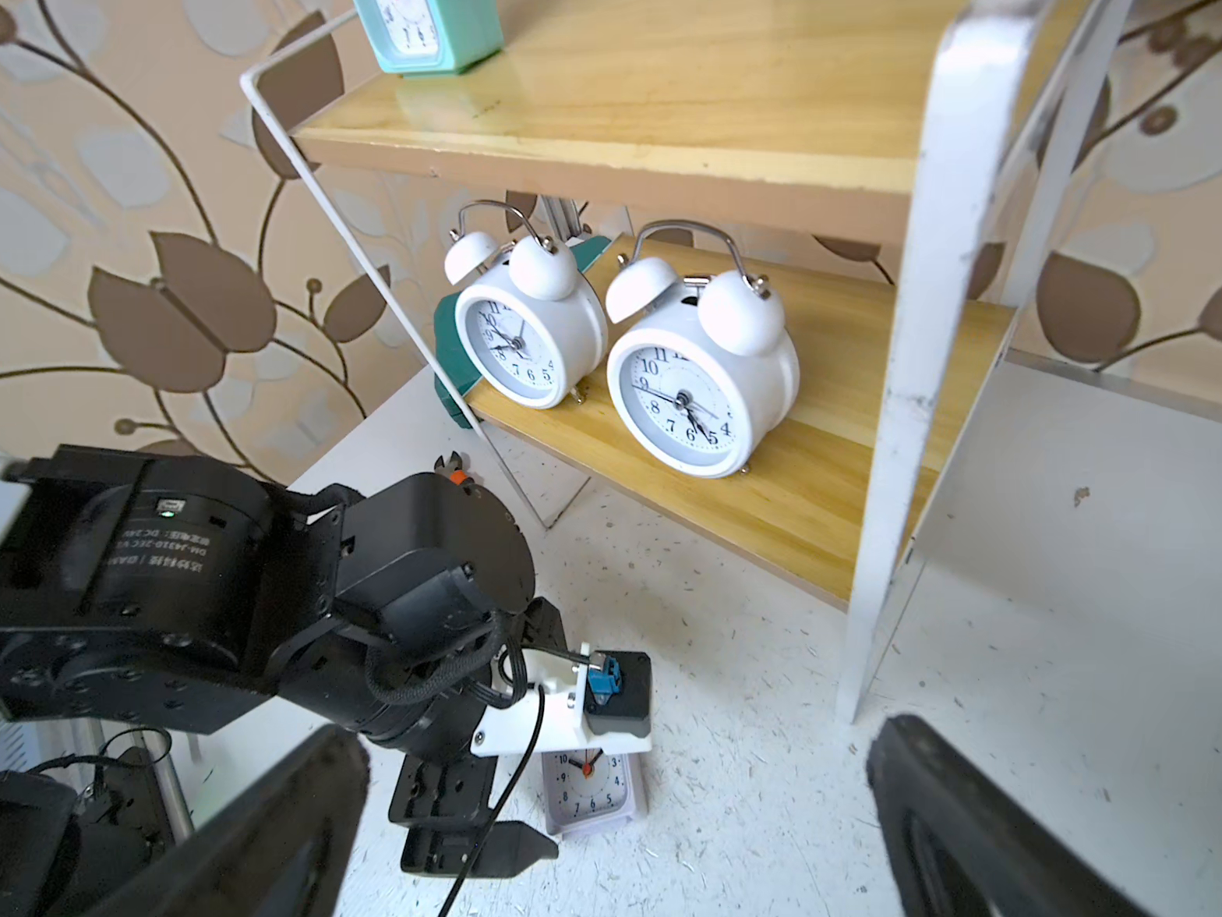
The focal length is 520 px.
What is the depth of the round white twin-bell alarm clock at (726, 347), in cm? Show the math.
Physical size ≈ 8.1 cm
Opposite edges: (611, 351), (794, 346)
Apparent size = √((794 − 611)² + (351 − 346)²) = 183 px
Distance from the camera = focal length × physical size ÷ apparent size = 520 × 8.1 ÷ 183 = 23.0 cm
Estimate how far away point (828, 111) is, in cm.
12.2
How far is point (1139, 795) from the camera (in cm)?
28.6
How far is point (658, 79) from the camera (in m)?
0.162
